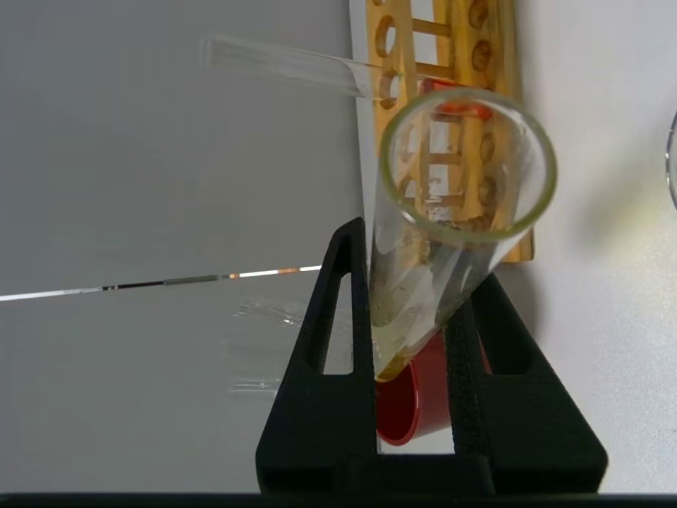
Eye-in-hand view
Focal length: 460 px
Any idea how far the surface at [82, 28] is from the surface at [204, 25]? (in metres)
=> 0.097
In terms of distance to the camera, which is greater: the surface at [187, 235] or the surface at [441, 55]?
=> surface at [187, 235]
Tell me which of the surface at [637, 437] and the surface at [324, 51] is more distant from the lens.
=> surface at [324, 51]
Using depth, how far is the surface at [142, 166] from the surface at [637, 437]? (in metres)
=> 0.401
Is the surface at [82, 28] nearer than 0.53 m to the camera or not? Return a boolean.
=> True
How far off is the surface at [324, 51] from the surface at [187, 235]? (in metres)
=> 0.228
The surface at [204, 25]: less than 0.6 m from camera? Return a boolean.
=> True
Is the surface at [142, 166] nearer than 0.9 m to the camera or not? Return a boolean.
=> True
